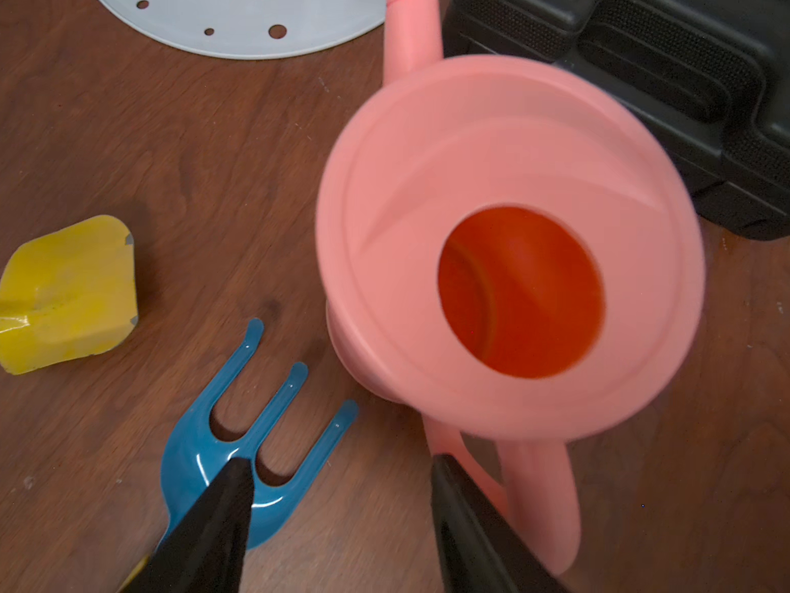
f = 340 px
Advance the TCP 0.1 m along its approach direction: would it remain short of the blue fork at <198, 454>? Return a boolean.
false
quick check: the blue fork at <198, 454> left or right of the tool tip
That's left.
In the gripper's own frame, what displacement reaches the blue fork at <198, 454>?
Move the gripper 0.075 m left, 0.062 m down and 0.056 m forward.
